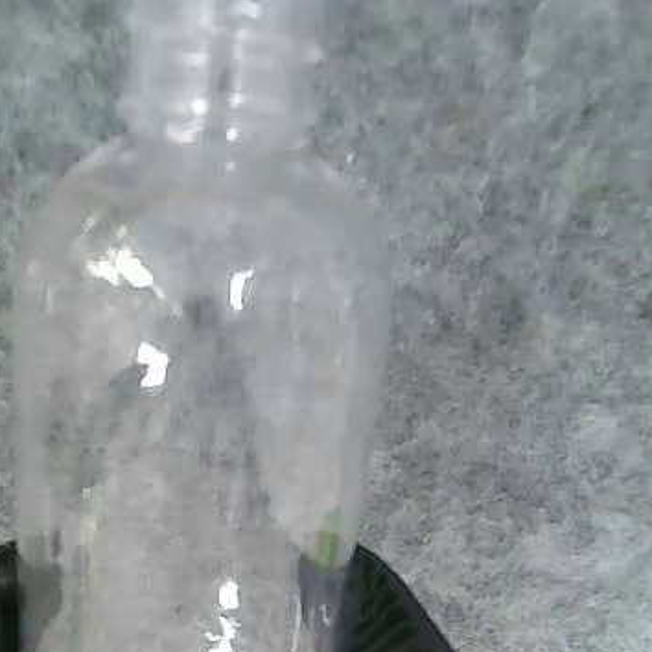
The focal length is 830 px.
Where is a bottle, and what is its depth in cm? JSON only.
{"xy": [203, 321], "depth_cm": 11.9}
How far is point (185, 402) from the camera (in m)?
0.123
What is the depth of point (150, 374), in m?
0.121
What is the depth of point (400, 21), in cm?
11.5
